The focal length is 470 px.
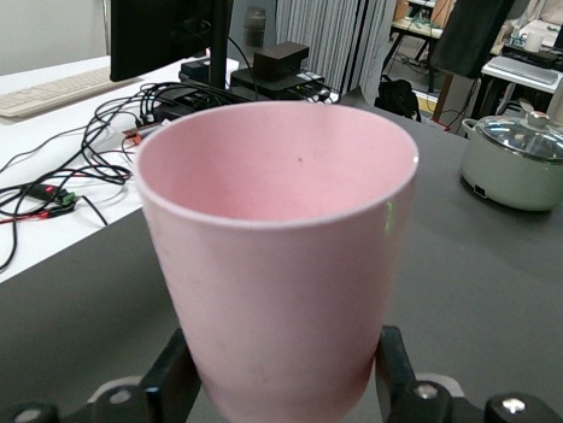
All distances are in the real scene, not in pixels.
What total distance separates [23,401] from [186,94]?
2.688 feet

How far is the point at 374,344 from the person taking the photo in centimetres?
13.3

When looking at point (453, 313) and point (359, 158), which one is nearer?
point (359, 158)

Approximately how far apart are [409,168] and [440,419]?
5.8 centimetres

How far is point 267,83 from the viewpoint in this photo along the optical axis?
1.311 metres

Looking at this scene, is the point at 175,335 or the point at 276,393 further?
the point at 175,335

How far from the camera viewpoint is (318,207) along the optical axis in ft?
0.522

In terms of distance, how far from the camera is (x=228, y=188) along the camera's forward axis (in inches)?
6.07

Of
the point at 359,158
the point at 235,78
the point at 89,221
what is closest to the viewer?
the point at 359,158

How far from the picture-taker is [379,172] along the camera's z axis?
5.36 inches

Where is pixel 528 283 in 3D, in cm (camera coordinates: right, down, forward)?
(43.1, 12.7, 78.6)

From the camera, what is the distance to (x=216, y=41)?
1098 mm

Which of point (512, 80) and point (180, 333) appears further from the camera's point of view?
point (512, 80)

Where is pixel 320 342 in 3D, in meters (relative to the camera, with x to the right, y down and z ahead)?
(0.009, 0.031, 0.111)

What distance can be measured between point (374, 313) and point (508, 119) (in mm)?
1062

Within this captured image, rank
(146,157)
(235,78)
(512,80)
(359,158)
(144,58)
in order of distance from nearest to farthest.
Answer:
(146,157) < (359,158) < (144,58) < (235,78) < (512,80)

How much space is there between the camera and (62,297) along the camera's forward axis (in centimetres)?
64.8

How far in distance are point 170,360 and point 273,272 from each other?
61 mm

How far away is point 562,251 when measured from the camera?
34.86 inches

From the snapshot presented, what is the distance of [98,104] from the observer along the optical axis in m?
1.179

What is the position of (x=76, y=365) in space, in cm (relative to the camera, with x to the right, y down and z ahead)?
(-23.6, 17.8, 56.3)

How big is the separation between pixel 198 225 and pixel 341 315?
40 mm

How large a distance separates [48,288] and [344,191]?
61.6 cm
